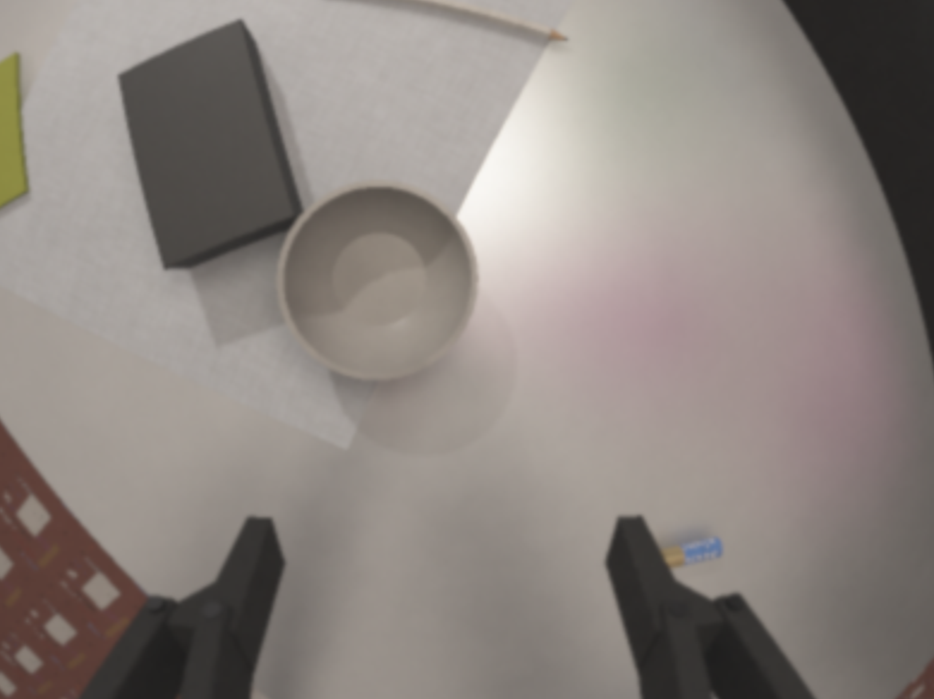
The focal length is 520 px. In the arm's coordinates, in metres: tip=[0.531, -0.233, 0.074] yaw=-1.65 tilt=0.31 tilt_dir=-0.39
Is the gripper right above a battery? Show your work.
Battery: at (693, 551)
Spot straight below the gripper: (418, 408)
Error right in the picture: about 0.173 m
Error up in the picture: about -0.098 m
Picture right, in the arm's axes = (cos(yaw), sin(yaw)) = (cos(-1.65), sin(-1.65)) = (-0.079, -0.997)
Picture up, in the arm's axes = (-sin(yaw), cos(yaw)) = (0.997, -0.079)
Move = error right * picture right + error up * picture up = 0.173 * (-0.079, -0.997) + (-0.098) * (0.997, -0.079) = (-0.111, -0.165) m
Target = tip + move = (0.531, -0.233) + (-0.111, -0.165) = (0.420, -0.398) m
Length of the move = sqrt((-0.111)^2 + (-0.165)^2) = 0.199 m
Lined up (within 0.02 m)? 0.199 >= 0.02, so no
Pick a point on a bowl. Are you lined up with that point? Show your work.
Bowl: at (377, 278)
Spot straight below the gripper: (418, 408)
Error right in the picture: about -0.020 m
Error up in the picture: about 0.068 m
Picture right, in the arm's axes = (cos(yaw), sin(yaw)) = (cos(-1.65), sin(-1.65)) = (-0.079, -0.997)
Picture up, in the arm's axes = (-sin(yaw), cos(yaw)) = (0.997, -0.079)
Move = error right * picture right + error up * picture up = -0.020 * (-0.079, -0.997) + 0.068 * (0.997, -0.079) = (0.069, 0.015) m
Target = tip + move = (0.531, -0.233) + (0.069, 0.015) = (0.600, -0.218) m
Length of the move = sqrt(0.069^2 + 0.015^2) = 0.071 m
Lined up (within 0.02 m)? 0.071 >= 0.02, so no
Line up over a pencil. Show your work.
Pencil: at (437, 5)
Spot straight below the gripper: (418, 408)
Error right in the picture: about 0.009 m
Error up in the picture: about 0.216 m
Picture right, in the arm's axes = (cos(yaw), sin(yaw)) = (cos(-1.65), sin(-1.65)) = (-0.079, -0.997)
Picture up, in the arm's axes = (-sin(yaw), cos(yaw)) = (0.997, -0.079)
Move = error right * picture right + error up * picture up = 0.009 * (-0.079, -0.997) + 0.216 * (0.997, -0.079) = (0.215, -0.026) m
Target = tip + move = (0.531, -0.233) + (0.215, -0.026) = (0.746, -0.259) m
Length of the move = sqrt(0.215^2 + (-0.026)^2) = 0.217 m
Lined up already (within 0.02 m)? 0.217 >= 0.02, so no
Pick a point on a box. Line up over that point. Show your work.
Box: at (209, 147)
Spot straight below the gripper: (418, 408)
Error right in the picture: about -0.096 m
Error up in the picture: about 0.133 m
Picture right, in the arm's axes = (cos(yaw), sin(yaw)) = (cos(-1.65), sin(-1.65)) = (-0.079, -0.997)
Picture up, in the arm's axes = (-sin(yaw), cos(yaw)) = (0.997, -0.079)
Move = error right * picture right + error up * picture up = -0.096 * (-0.079, -0.997) + 0.133 * (0.997, -0.079) = (0.140, 0.085) m
Target = tip + move = (0.531, -0.233) + (0.140, 0.085) = (0.671, -0.148) m
Length of the move = sqrt(0.140^2 + 0.085^2) = 0.164 m
Lined up already (within 0.02 m)? 0.164 >= 0.02, so no
